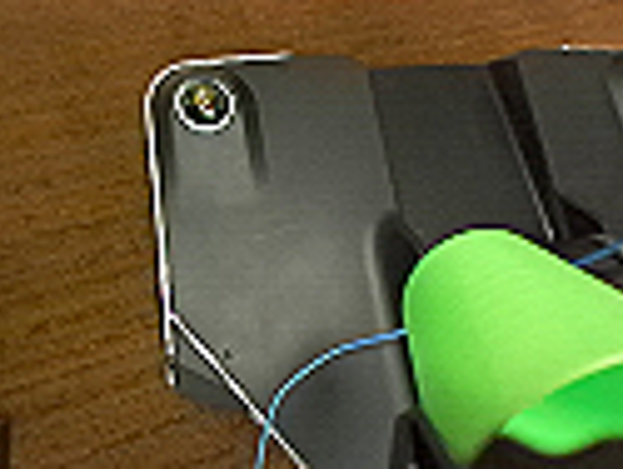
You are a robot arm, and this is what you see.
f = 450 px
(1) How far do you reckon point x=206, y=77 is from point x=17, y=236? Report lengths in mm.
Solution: 328 mm
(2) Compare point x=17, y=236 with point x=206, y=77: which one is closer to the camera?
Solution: point x=206, y=77
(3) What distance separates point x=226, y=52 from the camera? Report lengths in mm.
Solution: 743 mm
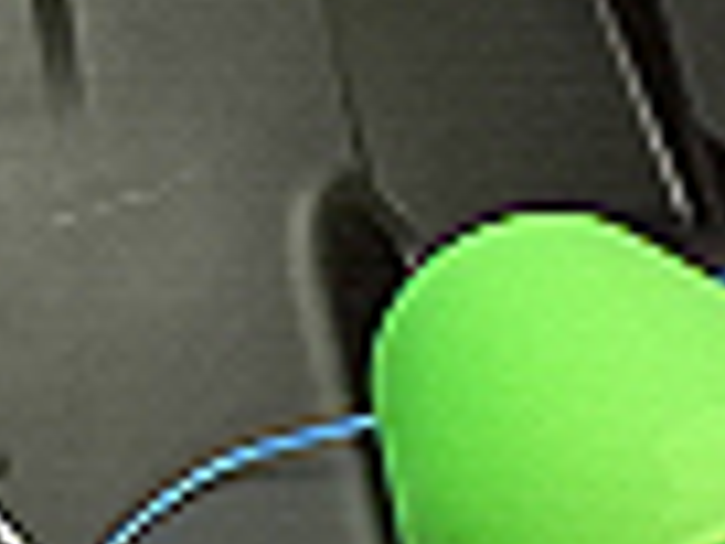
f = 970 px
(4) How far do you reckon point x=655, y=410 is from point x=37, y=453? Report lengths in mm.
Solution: 297 mm
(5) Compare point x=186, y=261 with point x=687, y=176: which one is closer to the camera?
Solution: point x=186, y=261
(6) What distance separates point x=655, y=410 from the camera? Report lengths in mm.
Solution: 144 mm
